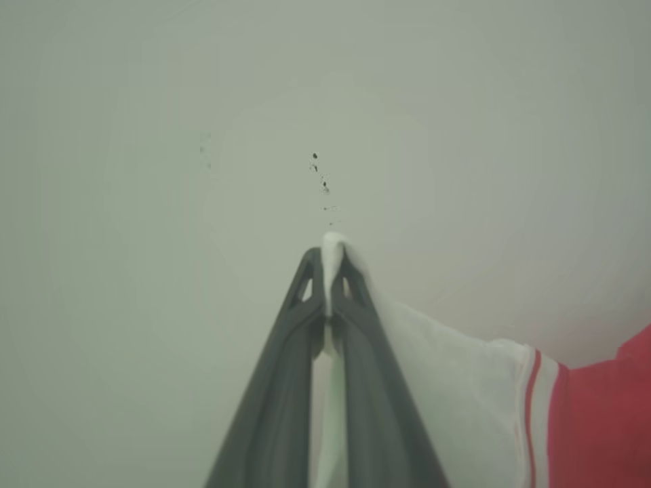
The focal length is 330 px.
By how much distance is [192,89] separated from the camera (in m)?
0.42

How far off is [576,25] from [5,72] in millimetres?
763

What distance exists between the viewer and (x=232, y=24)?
0.41 m

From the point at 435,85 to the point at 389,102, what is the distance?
65mm

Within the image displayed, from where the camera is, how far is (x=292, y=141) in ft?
1.39

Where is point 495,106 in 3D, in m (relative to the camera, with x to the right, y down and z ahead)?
(0.221, -0.179, 0.408)

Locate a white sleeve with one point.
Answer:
(449,379)

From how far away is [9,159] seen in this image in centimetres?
42.3

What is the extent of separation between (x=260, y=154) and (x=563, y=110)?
0.41 m

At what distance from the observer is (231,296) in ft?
1.51

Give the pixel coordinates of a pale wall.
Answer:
(111, 169)

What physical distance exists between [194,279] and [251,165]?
0.17 meters

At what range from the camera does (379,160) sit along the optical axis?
0.43 m

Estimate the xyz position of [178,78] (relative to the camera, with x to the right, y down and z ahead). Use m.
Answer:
(-0.188, -0.211, 0.419)

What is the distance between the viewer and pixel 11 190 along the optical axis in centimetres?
42.2

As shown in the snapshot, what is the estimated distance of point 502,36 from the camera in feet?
1.32
